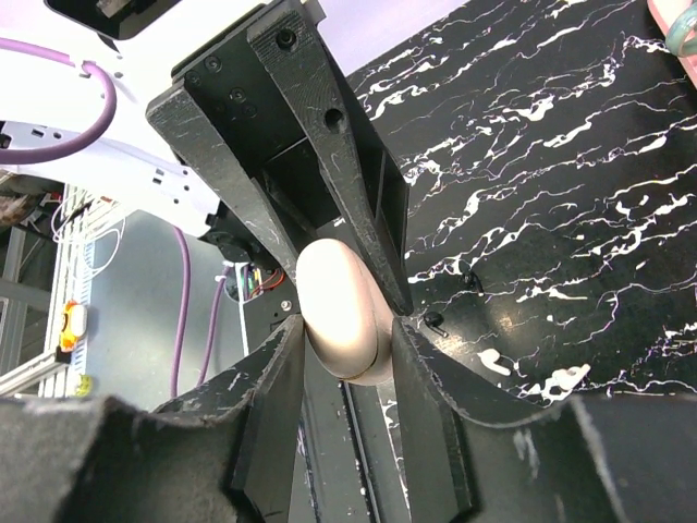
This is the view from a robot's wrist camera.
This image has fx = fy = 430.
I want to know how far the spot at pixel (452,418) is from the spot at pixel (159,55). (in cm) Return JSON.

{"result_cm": 18}

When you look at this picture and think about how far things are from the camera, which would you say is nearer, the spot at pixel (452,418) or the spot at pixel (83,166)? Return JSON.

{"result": "spot at pixel (452,418)"}

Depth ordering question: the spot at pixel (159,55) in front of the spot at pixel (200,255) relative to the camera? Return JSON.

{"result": true}

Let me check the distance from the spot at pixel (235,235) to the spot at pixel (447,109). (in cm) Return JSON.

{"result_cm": 32}

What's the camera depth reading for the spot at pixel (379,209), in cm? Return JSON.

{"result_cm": 18}

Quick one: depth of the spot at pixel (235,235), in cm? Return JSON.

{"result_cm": 48}

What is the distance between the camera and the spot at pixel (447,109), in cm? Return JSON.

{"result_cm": 57}

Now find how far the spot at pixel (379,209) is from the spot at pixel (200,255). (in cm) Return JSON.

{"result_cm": 57}

